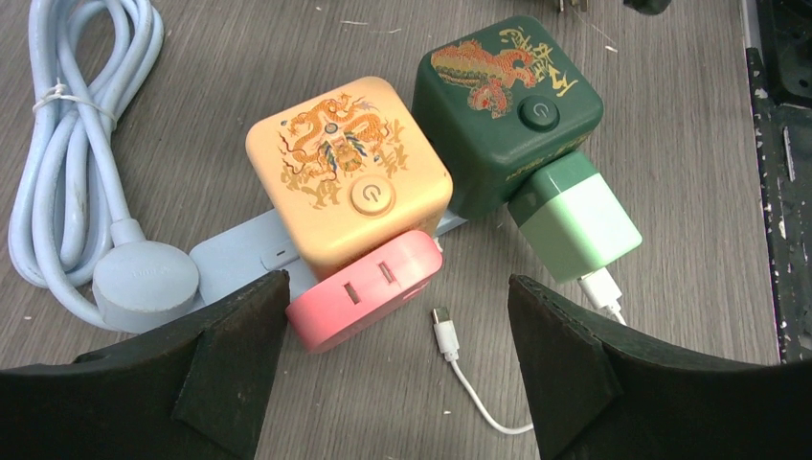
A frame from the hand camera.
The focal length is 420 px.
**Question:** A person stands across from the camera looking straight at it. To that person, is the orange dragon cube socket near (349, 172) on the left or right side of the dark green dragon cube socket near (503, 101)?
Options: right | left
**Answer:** right

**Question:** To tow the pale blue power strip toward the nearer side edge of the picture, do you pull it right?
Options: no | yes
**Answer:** no

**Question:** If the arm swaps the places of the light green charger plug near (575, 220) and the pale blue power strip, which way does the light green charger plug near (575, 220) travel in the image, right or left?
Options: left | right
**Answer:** left

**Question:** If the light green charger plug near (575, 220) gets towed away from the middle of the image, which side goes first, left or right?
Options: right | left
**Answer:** right

